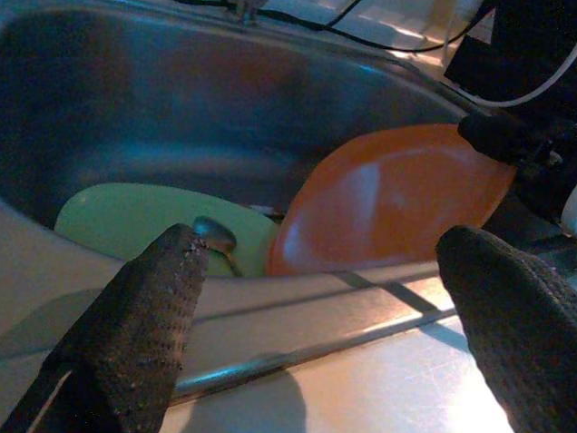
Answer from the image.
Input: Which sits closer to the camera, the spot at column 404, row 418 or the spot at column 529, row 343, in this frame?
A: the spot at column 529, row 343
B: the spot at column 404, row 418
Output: A
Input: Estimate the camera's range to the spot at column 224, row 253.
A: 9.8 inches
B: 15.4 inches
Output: B
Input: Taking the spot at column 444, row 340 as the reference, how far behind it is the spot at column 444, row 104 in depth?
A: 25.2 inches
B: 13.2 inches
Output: B
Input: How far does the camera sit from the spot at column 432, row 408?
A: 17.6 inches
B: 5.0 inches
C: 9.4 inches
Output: B
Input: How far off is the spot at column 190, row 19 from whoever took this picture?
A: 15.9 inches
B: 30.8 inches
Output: A
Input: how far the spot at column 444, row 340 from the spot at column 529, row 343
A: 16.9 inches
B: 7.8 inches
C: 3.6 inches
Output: C
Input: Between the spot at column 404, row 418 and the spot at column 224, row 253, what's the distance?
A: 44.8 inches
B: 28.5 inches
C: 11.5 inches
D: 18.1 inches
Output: C
